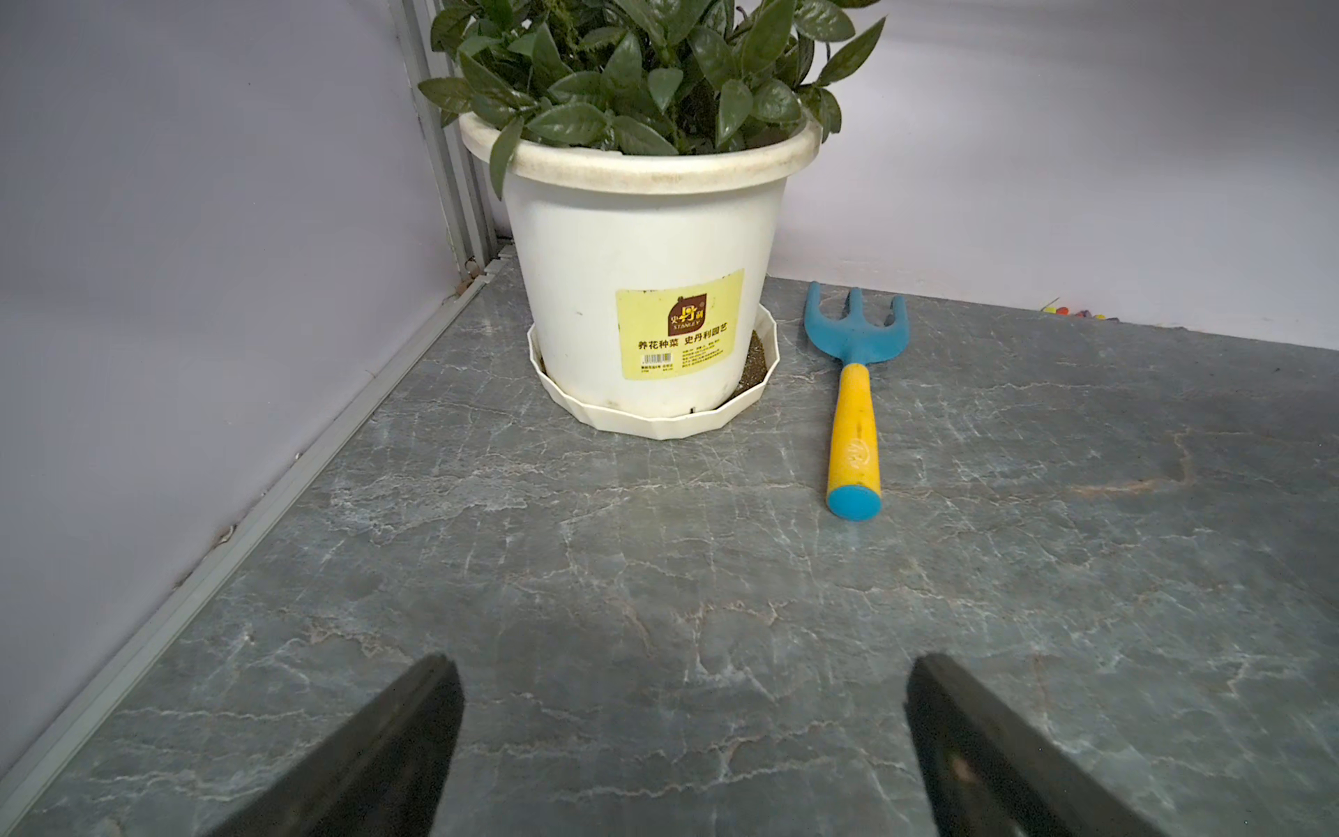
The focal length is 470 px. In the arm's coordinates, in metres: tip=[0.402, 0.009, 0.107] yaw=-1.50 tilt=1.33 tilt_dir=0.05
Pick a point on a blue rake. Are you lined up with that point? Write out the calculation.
Blue rake: pixel (856, 405)
Going straight down, the gripper lands at: (660, 804)
Gap right in the image ≈ 0.110 m
Gap up in the image ≈ 0.169 m
Image right, in the arm's axes = (cos(yaw), sin(yaw)) = (cos(-1.50), sin(-1.50)) = (0.071, -0.997)
Image up, in the arm's axes = (-sin(yaw), cos(yaw)) = (0.997, 0.071)
Move = gap right · image right + gap up · image up = 0.110 · (0.071, -0.997) + 0.169 · (0.997, 0.071) = (0.176, -0.098) m
Target = tip + move = (0.402, 0.009) + (0.176, -0.098) = (0.578, -0.089) m
Length of the move = √(0.176² + (-0.098)²) = 0.201 m
Lined up (within 0.02 m)? 0.201 ≥ 0.02, so no
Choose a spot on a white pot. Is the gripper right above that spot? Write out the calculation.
White pot: pixel (638, 289)
Going straight down, the gripper lands at: (660, 804)
Gap right in the image ≈ -0.016 m
Gap up in the image ≈ 0.157 m
Image right, in the arm's axes = (cos(yaw), sin(yaw)) = (cos(-1.50), sin(-1.50)) = (0.071, -0.997)
Image up, in the arm's axes = (-sin(yaw), cos(yaw)) = (0.997, 0.071)
Move = gap right · image right + gap up · image up = -0.016 · (0.071, -0.997) + 0.157 · (0.997, 0.071) = (0.155, 0.027) m
Target = tip + move = (0.402, 0.009) + (0.155, 0.027) = (0.557, 0.036) m
Length of the move = √(0.155² + 0.027²) = 0.157 m
Lined up (within 0.02 m)? 0.157 ≥ 0.02, so no
